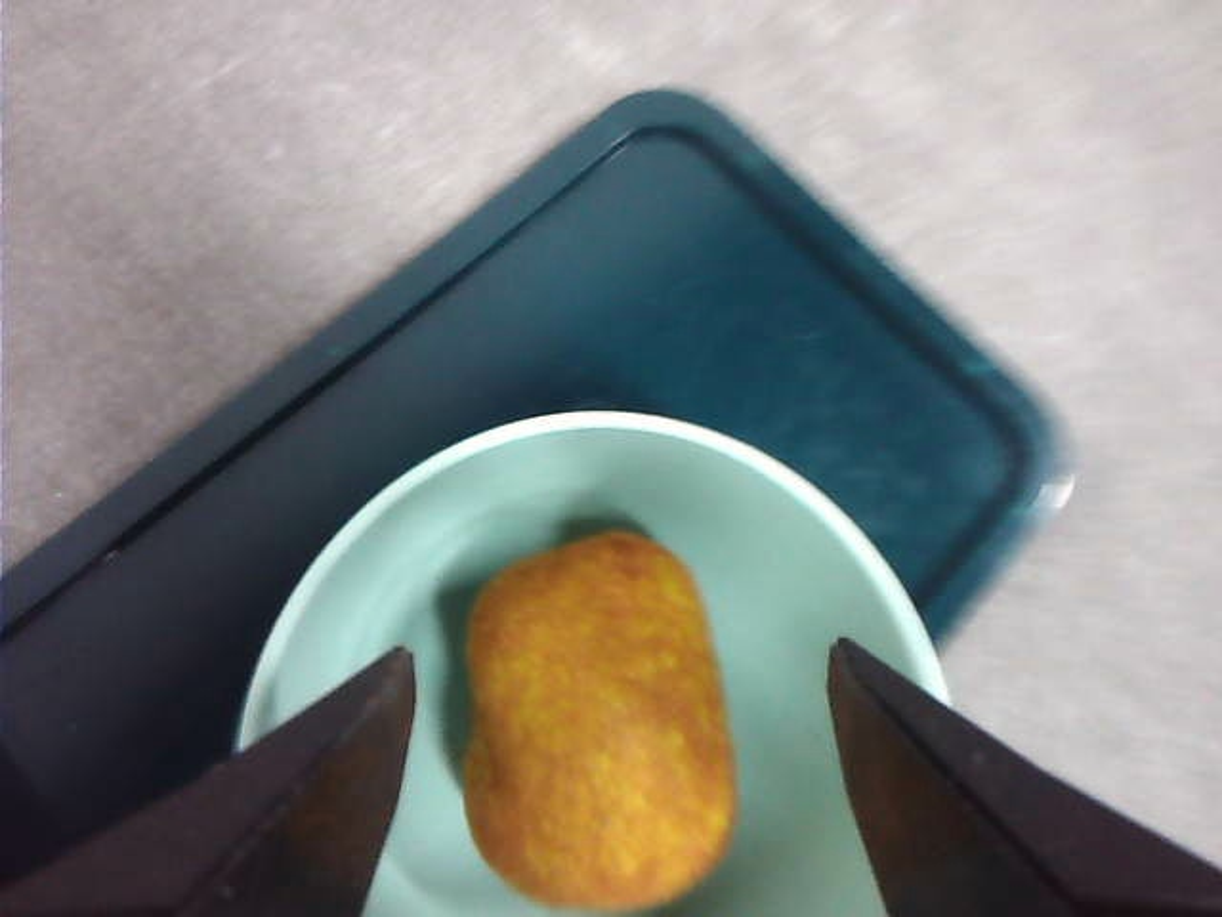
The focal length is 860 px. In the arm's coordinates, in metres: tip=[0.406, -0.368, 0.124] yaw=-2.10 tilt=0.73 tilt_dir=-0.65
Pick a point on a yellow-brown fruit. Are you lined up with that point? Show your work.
Yellow-brown fruit: at (602, 717)
Going straight down, the gripper lands at: (607, 698)
Offset right in the picture: about 0.000 m
Offset up in the picture: about -0.004 m
Picture right, in the arm's axes = (cos(yaw), sin(yaw)) = (cos(-2.10), sin(-2.10)) = (-0.505, -0.863)
Picture up, in the arm's axes = (-sin(yaw), cos(yaw)) = (0.863, -0.505)
Move = offset right * picture right + offset up * picture up = 0.000 * (-0.505, -0.863) + (-0.004) * (0.863, -0.505) = (-0.003, 0.002) m
New position = tip + move = (0.406, -0.368) + (-0.003, 0.002) = (0.403, -0.366) m
Distance to move = sqrt((-0.003)^2 + 0.002^2) = 0.004 m
Lined up (within 0.02 m)? 0.004 < 0.02, so yes
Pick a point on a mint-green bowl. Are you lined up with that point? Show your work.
Mint-green bowl: at (802, 554)
Going straight down, the gripper lands at: (607, 698)
Offset right in the picture: about 0.040 m
Offset up in the picture: about 0.029 m
Picture right, in the arm's axes = (cos(yaw), sin(yaw)) = (cos(-2.10), sin(-2.10)) = (-0.505, -0.863)
Picture up, in the arm's axes = (-sin(yaw), cos(yaw)) = (0.863, -0.505)
Move = offset right * picture right + offset up * picture up = 0.040 * (-0.505, -0.863) + 0.029 * (0.863, -0.505) = (0.005, -0.049) m
New position = tip + move = (0.406, -0.368) + (0.005, -0.049) = (0.411, -0.417) m
Distance to move = sqrt(0.005^2 + (-0.049)^2) = 0.049 m
Lined up (within 0.02 m)? 0.049 >= 0.02, so no
